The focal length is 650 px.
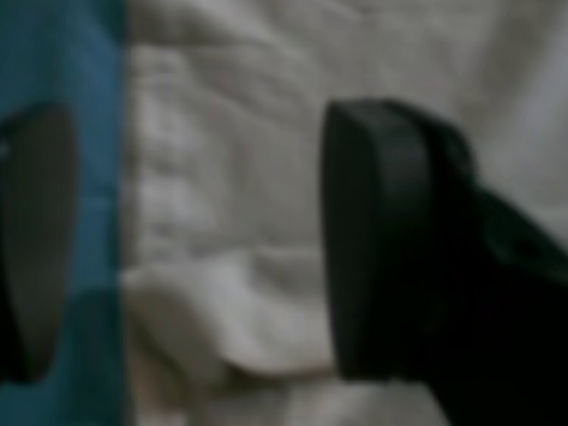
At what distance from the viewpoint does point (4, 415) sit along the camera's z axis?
8.57 inches

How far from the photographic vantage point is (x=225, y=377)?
0.724 ft

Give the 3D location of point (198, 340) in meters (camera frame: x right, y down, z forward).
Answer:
(-0.029, 0.043, 0.220)

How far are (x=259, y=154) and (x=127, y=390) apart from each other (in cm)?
9.6

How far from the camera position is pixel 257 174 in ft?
0.787

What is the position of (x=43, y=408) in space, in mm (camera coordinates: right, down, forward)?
(-83, 68, 219)

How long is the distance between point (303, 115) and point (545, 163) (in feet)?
0.288

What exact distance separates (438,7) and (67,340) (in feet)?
0.611

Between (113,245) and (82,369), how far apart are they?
0.045 metres

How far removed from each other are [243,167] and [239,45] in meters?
0.050

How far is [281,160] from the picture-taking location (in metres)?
0.241

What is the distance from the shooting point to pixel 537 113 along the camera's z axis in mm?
247

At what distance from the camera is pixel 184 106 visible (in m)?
0.246

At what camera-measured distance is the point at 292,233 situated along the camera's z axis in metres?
0.235

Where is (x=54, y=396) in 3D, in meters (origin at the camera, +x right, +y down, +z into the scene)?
(-0.080, 0.064, 0.220)

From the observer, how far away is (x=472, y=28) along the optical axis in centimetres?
25.5

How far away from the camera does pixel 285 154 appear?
24.2 cm

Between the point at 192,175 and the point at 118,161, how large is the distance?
0.095ft
